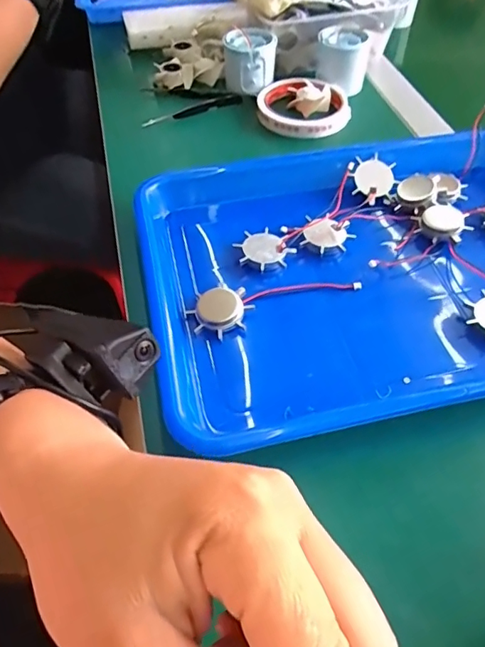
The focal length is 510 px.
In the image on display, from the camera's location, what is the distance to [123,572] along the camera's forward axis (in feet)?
0.439

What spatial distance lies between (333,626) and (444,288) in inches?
12.09

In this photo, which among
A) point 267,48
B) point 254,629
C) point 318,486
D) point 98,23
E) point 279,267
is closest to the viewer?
point 254,629

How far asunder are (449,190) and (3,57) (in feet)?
1.639

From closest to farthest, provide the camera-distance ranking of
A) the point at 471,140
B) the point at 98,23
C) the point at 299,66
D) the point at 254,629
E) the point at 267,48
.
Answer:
1. the point at 254,629
2. the point at 471,140
3. the point at 267,48
4. the point at 299,66
5. the point at 98,23

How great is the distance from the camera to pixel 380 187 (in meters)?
0.421

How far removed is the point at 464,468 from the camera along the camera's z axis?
0.296 meters

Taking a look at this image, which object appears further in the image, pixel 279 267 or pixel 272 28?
pixel 272 28

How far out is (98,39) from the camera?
2.109 ft

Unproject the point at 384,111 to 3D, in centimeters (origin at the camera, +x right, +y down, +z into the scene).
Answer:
(16.3, -24.3, 58.2)

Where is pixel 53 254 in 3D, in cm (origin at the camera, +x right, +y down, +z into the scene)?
(-30.1, -10.9, 80.9)

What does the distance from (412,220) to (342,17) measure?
262 millimetres

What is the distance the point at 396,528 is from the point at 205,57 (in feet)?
1.742

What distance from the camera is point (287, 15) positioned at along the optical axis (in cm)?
52.0

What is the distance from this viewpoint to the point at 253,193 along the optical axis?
0.431 meters

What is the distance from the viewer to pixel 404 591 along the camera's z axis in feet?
0.810

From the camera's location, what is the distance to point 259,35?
52.2cm

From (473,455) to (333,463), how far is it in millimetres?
97

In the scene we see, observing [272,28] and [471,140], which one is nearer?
[471,140]

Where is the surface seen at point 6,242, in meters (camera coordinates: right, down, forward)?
(-0.370, -0.127, 0.793)

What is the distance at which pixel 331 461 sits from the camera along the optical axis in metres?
0.273

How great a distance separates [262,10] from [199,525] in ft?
1.766

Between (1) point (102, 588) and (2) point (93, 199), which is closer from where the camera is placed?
(1) point (102, 588)
